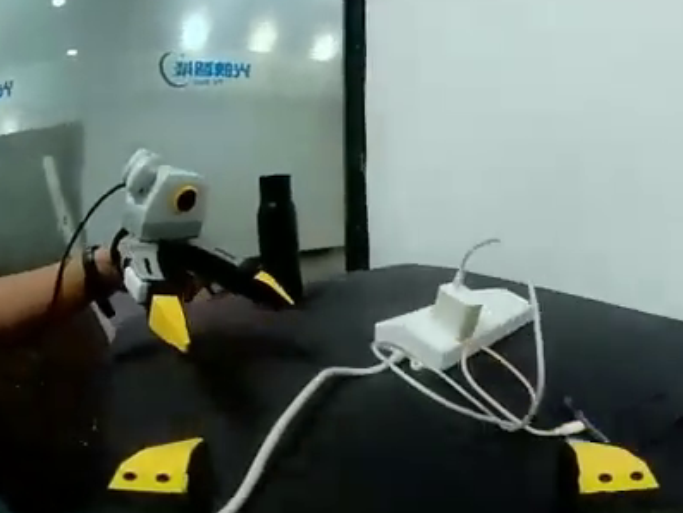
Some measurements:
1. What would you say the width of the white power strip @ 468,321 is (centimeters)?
7.6 centimeters.
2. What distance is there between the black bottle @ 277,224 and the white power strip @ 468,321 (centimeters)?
33.5 centimeters.
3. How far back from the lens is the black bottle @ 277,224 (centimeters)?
54.4 centimeters.
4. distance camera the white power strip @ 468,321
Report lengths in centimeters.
36.4 centimeters.
